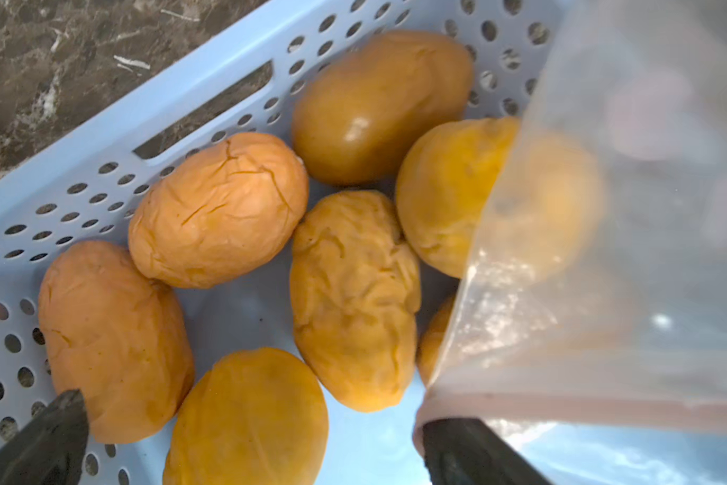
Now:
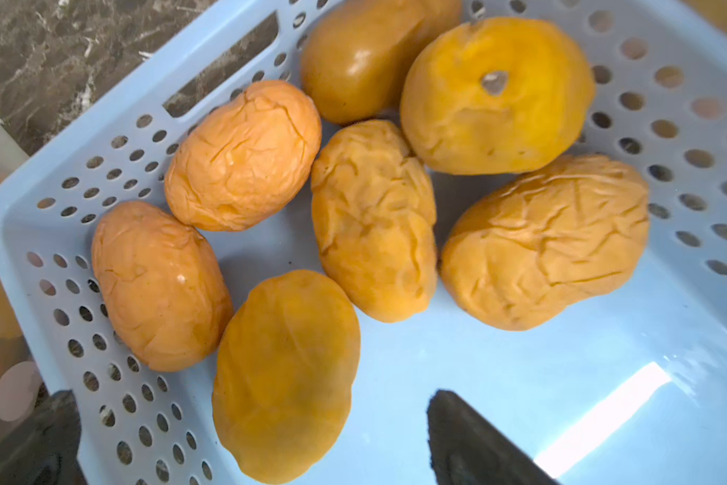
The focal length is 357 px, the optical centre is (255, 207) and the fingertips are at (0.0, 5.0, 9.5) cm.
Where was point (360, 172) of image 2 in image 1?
[346, 255]
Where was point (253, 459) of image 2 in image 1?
out of view
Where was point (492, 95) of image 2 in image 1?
[502, 216]
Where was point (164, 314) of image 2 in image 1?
[115, 389]
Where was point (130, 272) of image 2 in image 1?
[80, 337]
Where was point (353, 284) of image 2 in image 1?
[326, 373]
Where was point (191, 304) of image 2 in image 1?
[147, 377]
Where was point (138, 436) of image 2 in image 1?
out of view
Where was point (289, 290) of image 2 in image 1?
[255, 379]
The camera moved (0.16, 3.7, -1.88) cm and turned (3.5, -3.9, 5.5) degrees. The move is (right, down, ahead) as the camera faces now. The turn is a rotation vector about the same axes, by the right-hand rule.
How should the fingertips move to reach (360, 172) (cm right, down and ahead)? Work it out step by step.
Same point in image 1: (346, 255)
Lens distortion: small
Without the rotation = (346, 255) rotated by (-3.5, 3.9, -5.5) degrees = (379, 268)
Parallax in y = 268 − 172 = 96 px
Pixels from centre = 268 − 207 = 61 px
Depth = (focal length × move down − pixels from centre × move ahead) / parallax = (357 × 3.7 − 61 × (-1.88)) / 96 = (1320.9 − (-114.68)) / 96 = 1435.58 / 96 = 15.0 cm
Right of the camera = (x − centre x) × depth / focal length = (360 − 255) × 15.0 / 357 = 4.4 cm
Down from the camera = (y − centre y) × depth / focal length = (172 − 207) × 15.0 / 357 = -1.5 cm
From the fingertips = (right, down, depth) − fingertips = (4.4, -1.5, 15.0) − (0.0, 5.0, 9.5) = (4.4, -6.5, 5.5) cm
Is that point where the fingertips would close? no
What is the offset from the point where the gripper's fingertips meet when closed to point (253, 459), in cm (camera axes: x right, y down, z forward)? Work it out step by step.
Same point in image 1: out of view, so can't triangulate
Depth ≈ 14.8 cm
Right of the camera ≈ -0.1 cm
Down from the camera ≈ 9.8 cm
From the fingertips = (right, down, depth) − fingertips = (-0.1, 9.8, 14.8) − (0.0, 5.0, 9.5) = (-0.1, 4.8, 5.3) cm
Is that point where the fingertips would close? no
